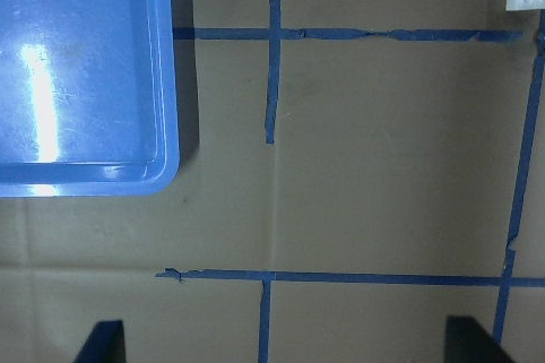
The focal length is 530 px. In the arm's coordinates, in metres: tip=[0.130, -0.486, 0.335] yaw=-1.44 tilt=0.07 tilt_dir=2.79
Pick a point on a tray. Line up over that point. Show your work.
Tray: pixel (28, 77)
Going straight down, the gripper lands at: (268, 138)
Offset right in the image ≈ -0.222 m
Offset up in the image ≈ 0.061 m
Image right, in the arm's axes = (cos(yaw), sin(yaw)) = (cos(-1.44), sin(-1.44)) = (0.130, -0.991)
Image up, in the arm's axes = (-sin(yaw), cos(yaw)) = (0.991, 0.130)
Move = offset right × image right + offset up × image up = -0.222 × (0.130, -0.991) + 0.061 × (0.991, 0.130) = (0.032, 0.228) m
Goal = tip + move = (0.130, -0.486) + (0.032, 0.228) = (0.162, -0.258) m
Distance to move = √(0.032² + 0.228²) = 0.230 m
Lined up before the move (within 0.02 m)? 0.230 ≥ 0.02, so no
